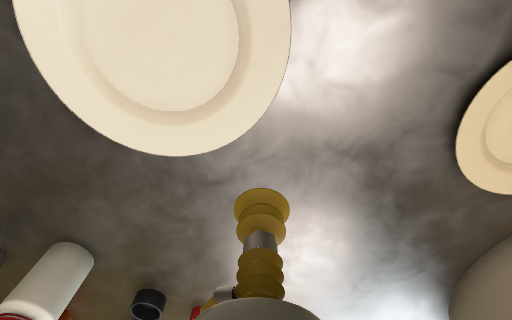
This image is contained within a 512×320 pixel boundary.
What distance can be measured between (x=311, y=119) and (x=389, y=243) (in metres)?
0.27

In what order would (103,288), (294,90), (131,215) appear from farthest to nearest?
(103,288), (131,215), (294,90)

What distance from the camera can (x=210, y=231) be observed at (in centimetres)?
47.7

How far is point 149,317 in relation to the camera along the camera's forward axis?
0.57 meters

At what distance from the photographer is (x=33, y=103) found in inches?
14.65

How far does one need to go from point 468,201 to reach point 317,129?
27.1 centimetres

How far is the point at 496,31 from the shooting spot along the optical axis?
0.31 m

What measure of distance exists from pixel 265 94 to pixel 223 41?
77mm

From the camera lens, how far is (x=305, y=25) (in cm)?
31.4

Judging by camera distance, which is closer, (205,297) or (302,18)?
(302,18)

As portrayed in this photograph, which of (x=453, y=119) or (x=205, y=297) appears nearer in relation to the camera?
(x=453, y=119)

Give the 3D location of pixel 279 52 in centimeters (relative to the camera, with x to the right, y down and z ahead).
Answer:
(2.6, -12.0, 31.0)

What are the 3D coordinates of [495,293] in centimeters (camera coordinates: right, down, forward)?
(38.2, 21.3, 44.2)

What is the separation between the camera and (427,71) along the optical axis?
0.34 m

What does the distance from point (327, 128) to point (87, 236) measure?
0.45 meters

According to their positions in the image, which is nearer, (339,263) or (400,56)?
(400,56)

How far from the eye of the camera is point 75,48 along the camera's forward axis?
1.060ft

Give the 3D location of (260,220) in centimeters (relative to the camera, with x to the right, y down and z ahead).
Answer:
(0.2, 2.3, 10.6)

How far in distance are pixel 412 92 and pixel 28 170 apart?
0.56m

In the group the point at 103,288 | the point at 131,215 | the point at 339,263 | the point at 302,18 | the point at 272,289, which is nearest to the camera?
the point at 272,289

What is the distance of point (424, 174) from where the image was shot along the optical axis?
1.332ft

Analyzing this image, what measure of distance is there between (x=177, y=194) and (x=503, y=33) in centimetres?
46.7

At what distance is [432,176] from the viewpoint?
1.336ft
